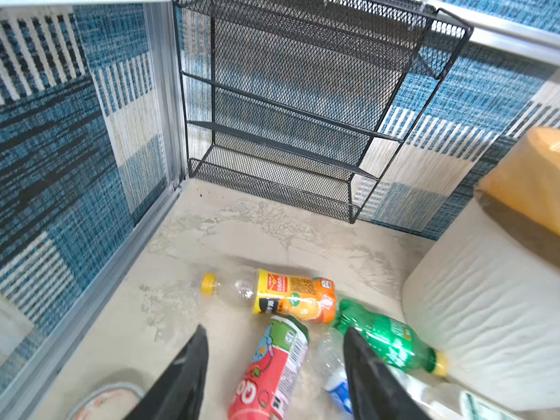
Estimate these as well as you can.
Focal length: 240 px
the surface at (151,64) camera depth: 16.1 in.
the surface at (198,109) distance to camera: 18.6 in.
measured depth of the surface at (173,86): 17.1 in.
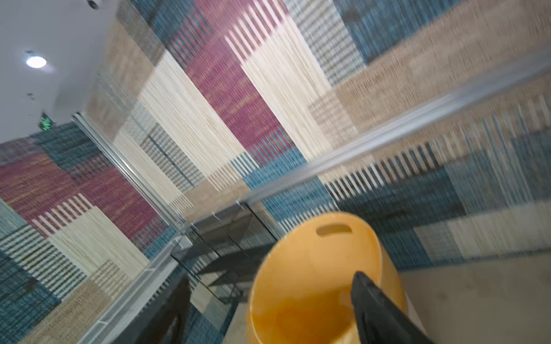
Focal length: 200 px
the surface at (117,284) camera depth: 26.3 in.
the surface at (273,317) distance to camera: 16.4 in.
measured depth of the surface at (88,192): 27.2 in.
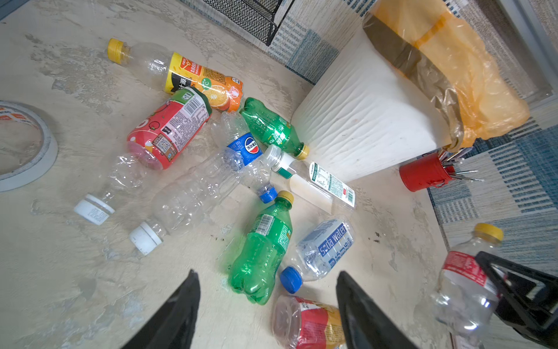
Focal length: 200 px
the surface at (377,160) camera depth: 14.1 in.
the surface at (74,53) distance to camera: 11.6 in.
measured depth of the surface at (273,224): 11.2 in.
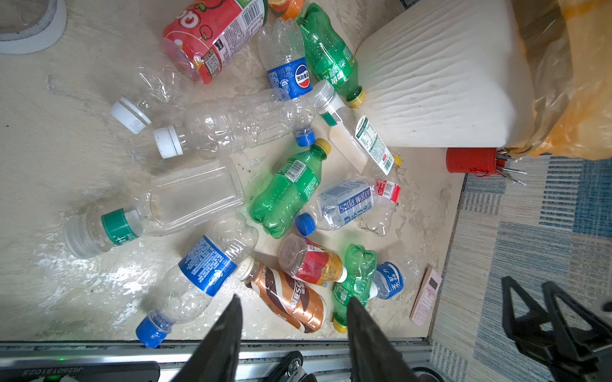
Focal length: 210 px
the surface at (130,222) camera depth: 8.2 in.
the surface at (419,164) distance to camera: 22.9 in.
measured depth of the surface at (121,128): 9.3 in.
